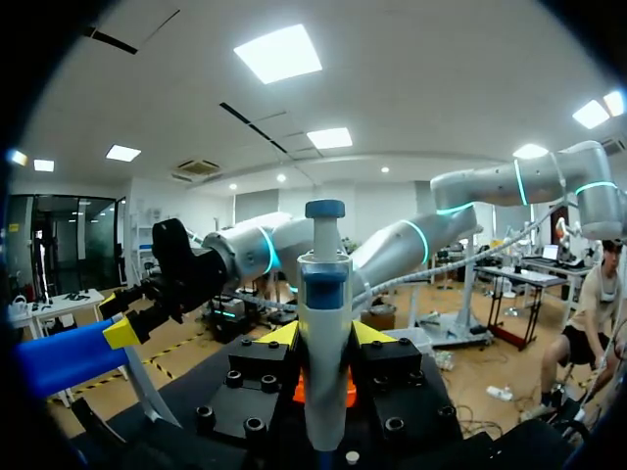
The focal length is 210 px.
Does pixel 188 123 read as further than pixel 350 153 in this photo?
No

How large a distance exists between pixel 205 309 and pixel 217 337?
713mm

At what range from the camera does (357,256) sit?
32.8cm

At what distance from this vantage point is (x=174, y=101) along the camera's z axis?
1375 mm

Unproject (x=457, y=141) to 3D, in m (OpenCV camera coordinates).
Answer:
(2.146, -1.665, 2.537)

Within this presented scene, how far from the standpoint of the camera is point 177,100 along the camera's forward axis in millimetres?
1376

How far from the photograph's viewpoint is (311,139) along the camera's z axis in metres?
2.853

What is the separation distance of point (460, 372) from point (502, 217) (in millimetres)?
5026

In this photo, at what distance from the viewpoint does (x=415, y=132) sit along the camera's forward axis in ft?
8.351

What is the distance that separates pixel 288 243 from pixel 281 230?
0.024 m

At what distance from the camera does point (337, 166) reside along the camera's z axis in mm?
4025

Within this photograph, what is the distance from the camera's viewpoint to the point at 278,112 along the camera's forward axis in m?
2.090

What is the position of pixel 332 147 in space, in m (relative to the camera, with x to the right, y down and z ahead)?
(0.153, -1.665, 3.279)

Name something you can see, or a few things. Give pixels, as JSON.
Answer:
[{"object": "pipette", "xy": [323, 324]}]

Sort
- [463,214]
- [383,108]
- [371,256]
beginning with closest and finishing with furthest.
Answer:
[371,256] → [463,214] → [383,108]

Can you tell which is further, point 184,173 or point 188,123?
point 184,173

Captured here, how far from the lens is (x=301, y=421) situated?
1.025 ft

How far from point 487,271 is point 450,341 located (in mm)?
902
